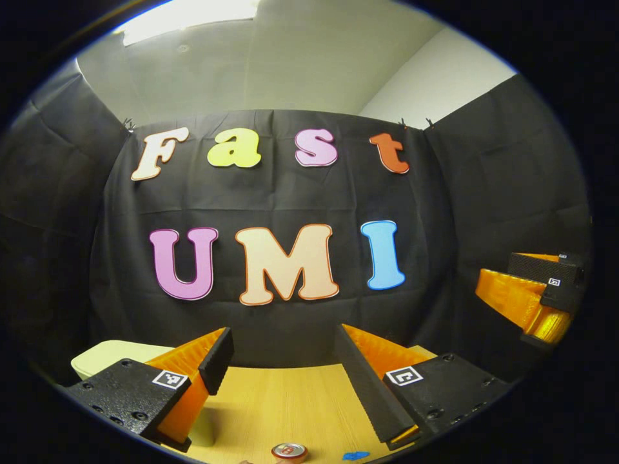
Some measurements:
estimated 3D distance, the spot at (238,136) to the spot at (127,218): 0.627 m
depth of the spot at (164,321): 0.581 m
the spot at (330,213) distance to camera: 0.737 m
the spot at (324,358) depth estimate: 0.636 m
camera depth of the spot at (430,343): 0.592 m
